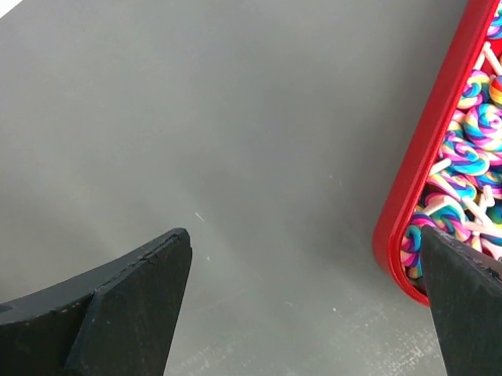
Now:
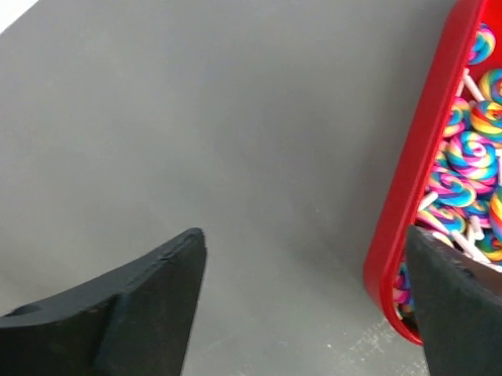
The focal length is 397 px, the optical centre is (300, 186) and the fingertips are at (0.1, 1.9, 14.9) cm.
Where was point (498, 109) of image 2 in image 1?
out of view
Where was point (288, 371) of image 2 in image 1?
[293, 332]
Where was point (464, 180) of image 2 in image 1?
[478, 150]
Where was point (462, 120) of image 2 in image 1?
[480, 93]
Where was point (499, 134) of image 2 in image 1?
out of view
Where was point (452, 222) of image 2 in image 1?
[464, 189]
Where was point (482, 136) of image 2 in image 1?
[500, 109]
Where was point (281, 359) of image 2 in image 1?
[286, 319]
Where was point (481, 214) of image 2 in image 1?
[494, 185]
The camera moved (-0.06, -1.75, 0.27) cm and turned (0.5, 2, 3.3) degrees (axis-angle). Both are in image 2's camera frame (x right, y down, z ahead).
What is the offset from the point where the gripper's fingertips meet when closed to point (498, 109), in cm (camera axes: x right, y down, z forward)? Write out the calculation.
In image 1: out of view, so can't triangulate
Estimated depth ~ 20.0 cm
Right of the camera = (x - centre x) * depth / focal length = (498 - 300) * 20.0 / 397 = 10.0 cm
Down from the camera = (y - centre y) * depth / focal length = (109 - 186) * 20.0 / 397 = -3.9 cm
Offset = (right, down, depth) - fingertips = (10.0, -3.9, 20.0) - (0.1, 1.9, 14.9) = (9.9, -5.8, 5.1) cm
Would closing now pinch that exact spot? no
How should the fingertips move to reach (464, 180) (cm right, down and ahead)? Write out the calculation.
In image 1: (478, 150)
Lens distortion: small
With the camera's turn undone = (478, 150) rotated by (-0.5, -2, -3.3) degrees = (459, 144)
Disparity in y = 144 - 180 = -36 px
Pixels from centre = 144 - 186 = -42 px
Depth = (focal length * move down - pixels from centre * move ahead) / disparity = (397 * (-1.75) - (-42) * 0.27) / (-36) = (-694.75 - (-11.34)) / (-36) = -683.41 / (-36) = 19.0 cm
Right of the camera = (x - centre x) * depth / focal length = (464 - 300) * 19.0 / 397 = 7.8 cm
Down from the camera = (y - centre y) * depth / focal length = (180 - 186) * 19.0 / 397 = -0.3 cm
Offset = (right, down, depth) - fingertips = (7.8, -0.3, 19.0) - (0.1, 1.9, 14.9) = (7.7, -2.2, 4.1) cm
Would closing now pinch that exact spot? no
